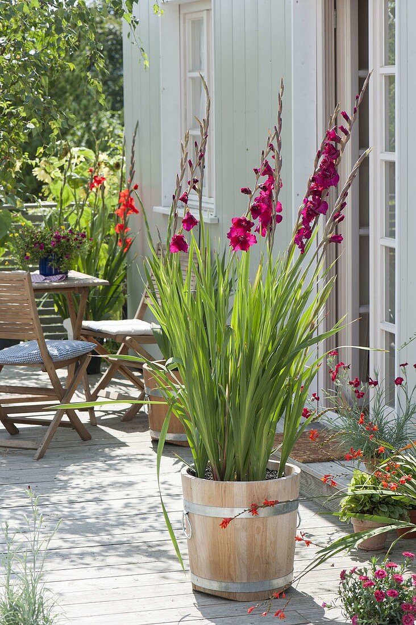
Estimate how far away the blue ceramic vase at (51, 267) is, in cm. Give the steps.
Edge pixels: (39, 270), (67, 270)
Real size ≈ 18.8 cm
Apparent size = 67 - 39 = 28 px
Focal length ≈ 1540 px
Distance from the camera = focal length * real size / apparent size = 1540 * 18.8 / 28 = 1034.0 cm
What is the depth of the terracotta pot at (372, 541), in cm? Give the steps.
Edge pixels: (354, 532), (386, 533)
Real size ≈ 12.6 cm
Apparent size = sqrt((386 - 354)^2 + (533 - 532)^2) = 32 px
Distance from the camera = focal length * real size / apparent size = 1540 * 12.6 / 32 = 606.4 cm
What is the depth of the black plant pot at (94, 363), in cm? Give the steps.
Edge pixels: (95, 351), (93, 375)
Real size ≈ 20.0 cm
Apparent size = sqrt((95 - 93)^2 + (375 - 351)^2) = 24 px
Distance from the camera = focal length * real size / apparent size = 1540 * 20.0 / 24 = 1283.3 cm
